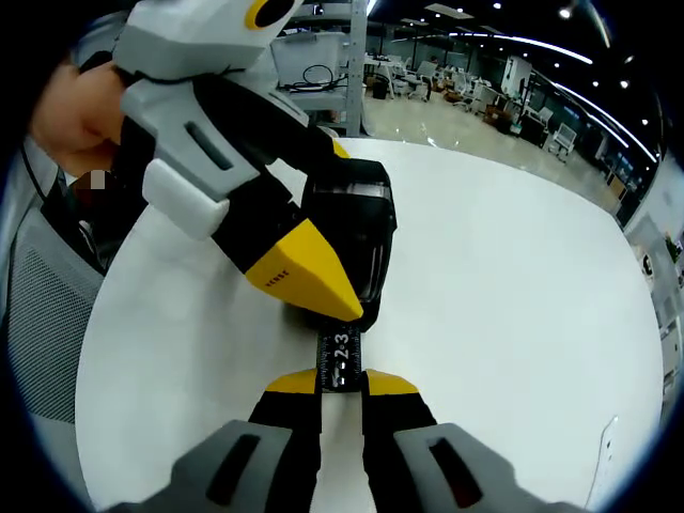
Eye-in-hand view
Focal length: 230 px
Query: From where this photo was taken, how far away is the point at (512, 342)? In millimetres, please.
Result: Approx. 134mm
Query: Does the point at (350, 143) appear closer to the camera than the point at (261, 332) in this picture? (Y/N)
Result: N
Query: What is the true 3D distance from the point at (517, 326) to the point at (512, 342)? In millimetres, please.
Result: Approx. 17mm
